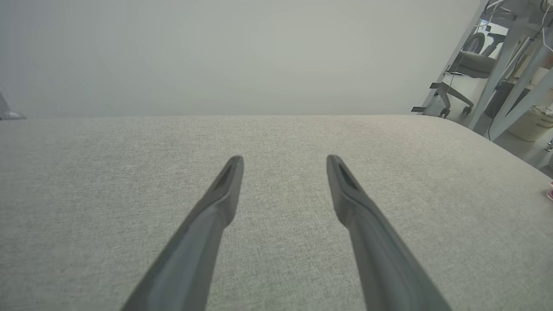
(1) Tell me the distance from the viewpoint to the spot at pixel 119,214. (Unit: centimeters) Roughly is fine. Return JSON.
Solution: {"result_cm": 16}
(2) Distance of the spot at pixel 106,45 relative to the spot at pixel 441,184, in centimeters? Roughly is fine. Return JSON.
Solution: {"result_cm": 63}
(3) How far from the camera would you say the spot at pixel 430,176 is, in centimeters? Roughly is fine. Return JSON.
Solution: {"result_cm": 28}
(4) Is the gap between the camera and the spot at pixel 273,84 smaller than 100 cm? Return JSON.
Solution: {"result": true}
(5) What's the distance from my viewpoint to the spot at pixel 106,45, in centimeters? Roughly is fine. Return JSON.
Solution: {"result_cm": 41}
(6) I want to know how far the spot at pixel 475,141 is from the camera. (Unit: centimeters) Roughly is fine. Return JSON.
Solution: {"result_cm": 42}
